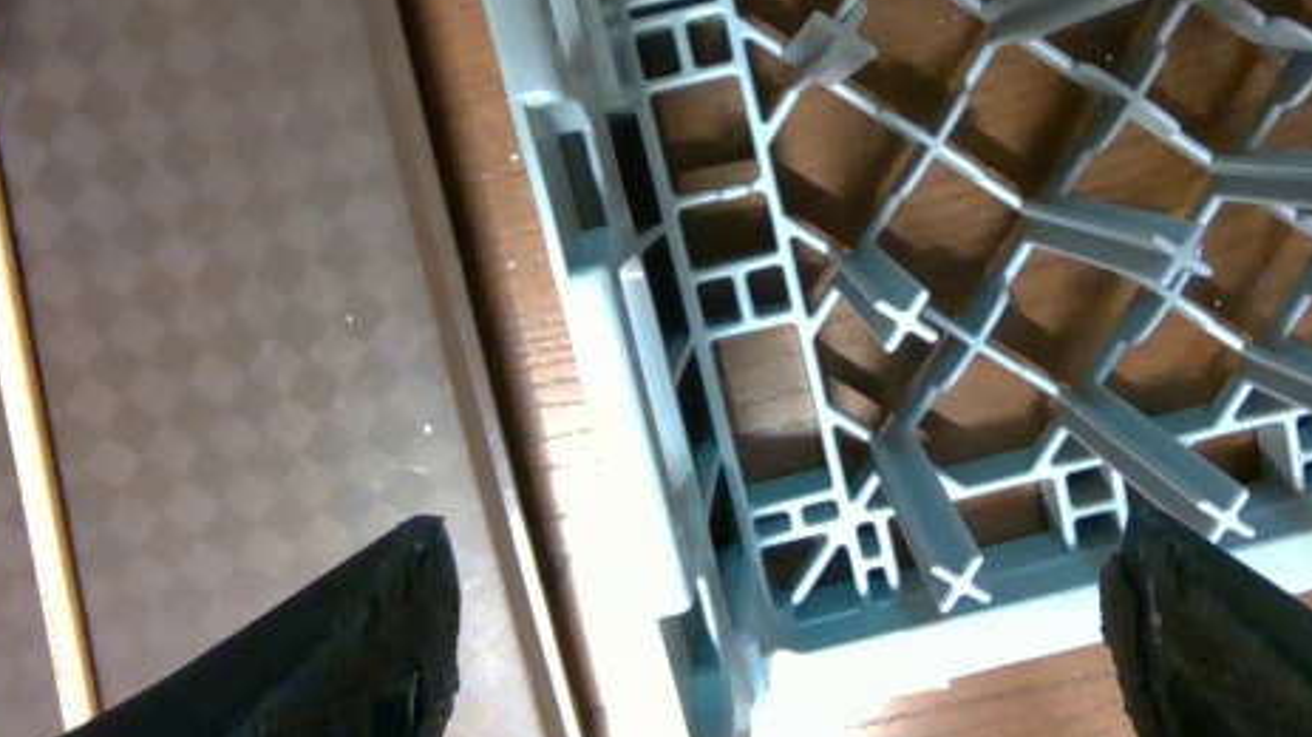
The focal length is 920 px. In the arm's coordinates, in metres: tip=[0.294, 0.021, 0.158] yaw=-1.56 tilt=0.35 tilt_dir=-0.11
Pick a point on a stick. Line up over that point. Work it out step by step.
Stick: pixel (29, 440)
Spot straight below the gripper: (746, 341)
Error right in the image ≈ -0.201 m
Error up in the image ≈ -0.031 m
Image right, in the arm's axes = (cos(yaw), sin(yaw)) = (cos(-1.56), sin(-1.56)) = (0.011, -1.000)
Image up, in the arm's axes = (-sin(yaw), cos(yaw)) = (1.000, 0.011)
Move = error right * image right + error up * image up = -0.201 * (0.011, -1.000) + (-0.031) * (1.000, 0.011) = (-0.033, 0.201) m
Goal = tip + move = (0.294, 0.021) + (-0.033, 0.201) = (0.261, 0.222) m
Length of the move = sqrt((-0.033)^2 + 0.201^2) = 0.204 m
Already lined up (within 0.02 m)? 0.204 >= 0.02, so no
